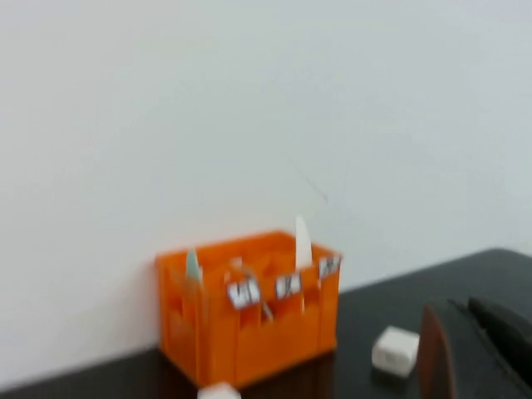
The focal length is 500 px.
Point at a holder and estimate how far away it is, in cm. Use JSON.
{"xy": [248, 340], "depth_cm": 55.7}
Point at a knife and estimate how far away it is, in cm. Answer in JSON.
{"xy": [302, 242], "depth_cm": 62.4}
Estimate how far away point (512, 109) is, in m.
0.91
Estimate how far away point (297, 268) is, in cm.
59.2
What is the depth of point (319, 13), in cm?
65.4
